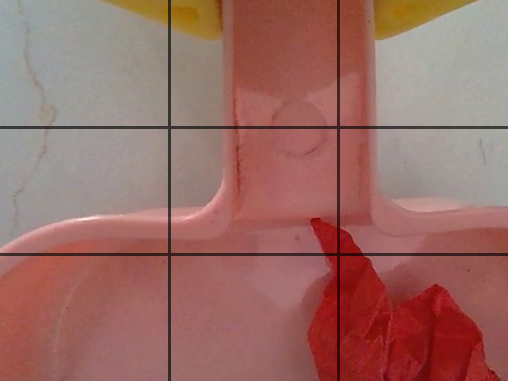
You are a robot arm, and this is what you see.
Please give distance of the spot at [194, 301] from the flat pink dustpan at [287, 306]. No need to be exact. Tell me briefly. Just about 0.02 m.
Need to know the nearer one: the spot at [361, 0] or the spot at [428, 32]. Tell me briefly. Going with the spot at [361, 0].
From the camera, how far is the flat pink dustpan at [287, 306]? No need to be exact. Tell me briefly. It's roughly 0.13 m from the lens.
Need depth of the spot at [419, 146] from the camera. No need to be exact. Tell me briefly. 0.13 m or so.
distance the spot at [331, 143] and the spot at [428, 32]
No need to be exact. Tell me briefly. It's about 0.07 m.
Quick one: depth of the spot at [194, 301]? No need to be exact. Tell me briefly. Roughly 0.12 m from the viewpoint.
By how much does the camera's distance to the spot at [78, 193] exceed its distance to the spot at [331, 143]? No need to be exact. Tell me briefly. Close to 0.04 m.
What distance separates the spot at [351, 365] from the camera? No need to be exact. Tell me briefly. Roughly 0.10 m.
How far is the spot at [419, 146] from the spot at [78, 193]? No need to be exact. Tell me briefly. Just about 0.09 m.
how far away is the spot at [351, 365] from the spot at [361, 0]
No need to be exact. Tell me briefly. I get 0.07 m.
